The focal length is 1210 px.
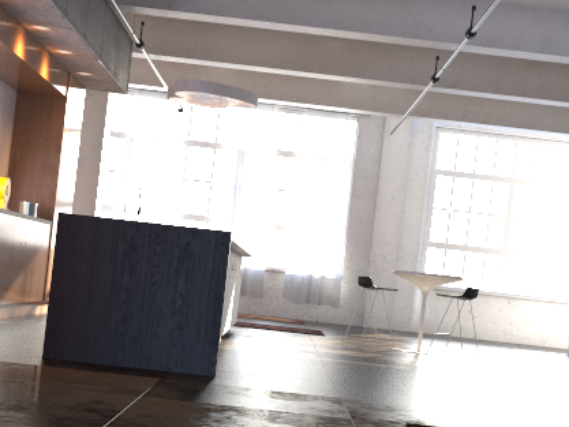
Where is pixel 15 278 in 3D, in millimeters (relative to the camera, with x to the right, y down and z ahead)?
(-2639, 648, 11921)

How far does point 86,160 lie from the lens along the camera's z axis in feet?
62.1

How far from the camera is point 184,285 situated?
313 inches

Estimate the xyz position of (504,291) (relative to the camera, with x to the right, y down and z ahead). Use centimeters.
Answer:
(402, 142, 2195)

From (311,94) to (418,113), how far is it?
1701mm

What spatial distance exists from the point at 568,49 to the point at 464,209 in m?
8.87

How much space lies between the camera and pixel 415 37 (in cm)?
1334

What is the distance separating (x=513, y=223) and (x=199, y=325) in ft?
48.8

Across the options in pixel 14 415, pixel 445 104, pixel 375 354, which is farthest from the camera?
pixel 445 104

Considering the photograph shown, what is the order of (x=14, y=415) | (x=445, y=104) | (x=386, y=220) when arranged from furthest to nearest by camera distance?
(x=386, y=220) → (x=445, y=104) → (x=14, y=415)

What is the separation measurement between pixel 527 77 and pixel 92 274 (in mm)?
9692

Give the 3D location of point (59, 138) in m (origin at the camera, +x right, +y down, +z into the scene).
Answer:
(-2.50, -0.83, 13.54)

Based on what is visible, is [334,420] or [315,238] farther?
[315,238]

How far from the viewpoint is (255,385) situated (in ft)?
24.9

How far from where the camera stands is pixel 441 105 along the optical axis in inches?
751

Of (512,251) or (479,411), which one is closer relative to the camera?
(479,411)

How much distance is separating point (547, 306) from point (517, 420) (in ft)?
49.5

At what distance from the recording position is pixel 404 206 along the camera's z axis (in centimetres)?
2174

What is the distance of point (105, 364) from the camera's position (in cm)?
791

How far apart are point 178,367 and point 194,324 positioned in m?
0.31

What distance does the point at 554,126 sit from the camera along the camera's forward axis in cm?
1906

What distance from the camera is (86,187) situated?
744 inches

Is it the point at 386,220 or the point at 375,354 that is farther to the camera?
the point at 386,220
